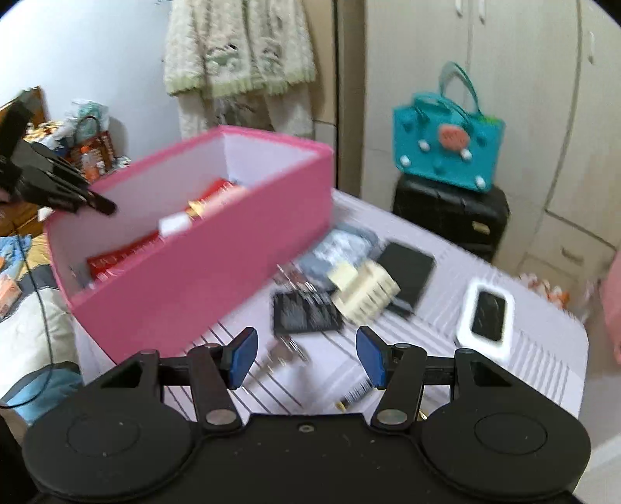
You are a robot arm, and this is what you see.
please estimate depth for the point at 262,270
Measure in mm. About 286 millimetres
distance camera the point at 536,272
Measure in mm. About 833 millimetres
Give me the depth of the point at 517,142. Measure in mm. About 651 millimetres
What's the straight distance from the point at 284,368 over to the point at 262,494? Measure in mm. About 200 millimetres
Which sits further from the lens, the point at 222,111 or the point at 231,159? The point at 222,111
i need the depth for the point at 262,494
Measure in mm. About 36 millimetres
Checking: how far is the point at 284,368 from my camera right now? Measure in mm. About 230 millimetres
